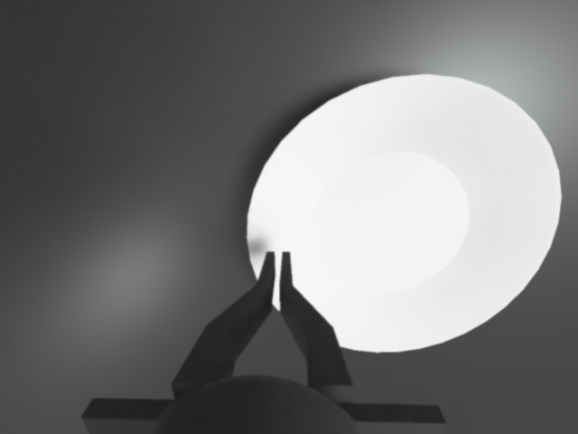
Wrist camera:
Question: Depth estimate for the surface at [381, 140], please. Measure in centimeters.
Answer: 16.2 centimetres.

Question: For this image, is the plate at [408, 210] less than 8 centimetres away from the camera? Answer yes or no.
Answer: No.

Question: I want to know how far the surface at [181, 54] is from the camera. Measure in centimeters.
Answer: 15.5 centimetres.

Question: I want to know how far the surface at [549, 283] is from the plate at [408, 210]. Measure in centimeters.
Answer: 12.6 centimetres.

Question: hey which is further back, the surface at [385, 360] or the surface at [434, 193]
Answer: The surface at [385, 360].

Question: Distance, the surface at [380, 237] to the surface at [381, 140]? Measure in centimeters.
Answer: 6.5 centimetres.

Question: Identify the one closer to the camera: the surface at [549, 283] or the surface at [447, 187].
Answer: The surface at [447, 187].

